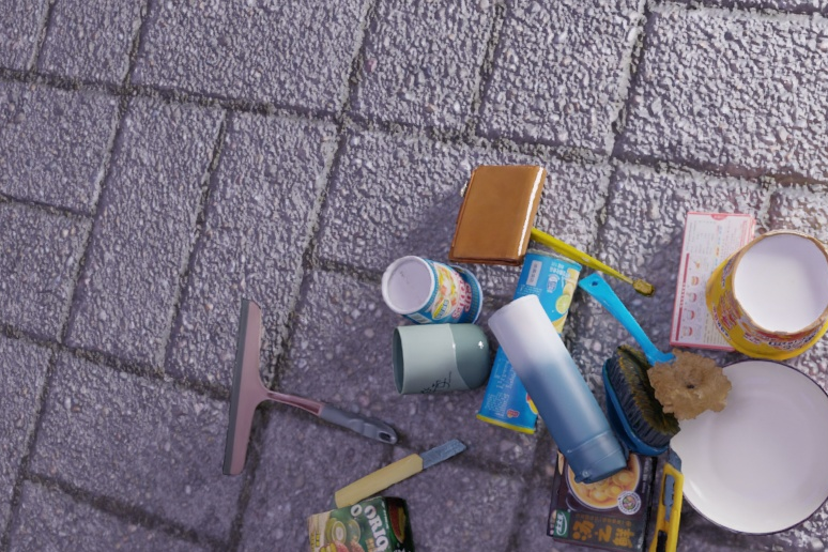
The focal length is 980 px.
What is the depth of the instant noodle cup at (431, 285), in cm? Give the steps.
Opposite edges: (381, 280), (481, 306)
Actual size across the view ≈ 12.7 cm
Apparent size = √((481 − 381)² + (306 − 280)²) = 103 px
Depth = focal length × actual size / apparent size = 980 × 12.7 / 103 = 120.8 cm
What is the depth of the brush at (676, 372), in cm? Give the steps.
Opposite edges: (595, 272), (694, 418)
Actual size across the view ≈ 19.9 cm
Apparent size = √((694 − 595)² + (418 − 272)²) = 176 px
Depth = focal length × actual size / apparent size = 980 × 19.9 / 176 = 110.8 cm
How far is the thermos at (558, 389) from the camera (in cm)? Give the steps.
Opposite edges: (508, 304), (608, 477)
Actual size across the view ≈ 22.2 cm
Apparent size = √((608 − 508)² + (477 − 304)²) = 200 px
Depth = focal length × actual size / apparent size = 980 × 22.2 / 200 = 108.8 cm
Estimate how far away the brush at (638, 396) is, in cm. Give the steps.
Opposite edges: (615, 351), (664, 452)
Actual size across the view ≈ 12.7 cm
Apparent size = √((664 − 615)² + (452 − 351)²) = 112 px
Depth = focal length × actual size / apparent size = 980 × 12.7 / 112 = 111.1 cm
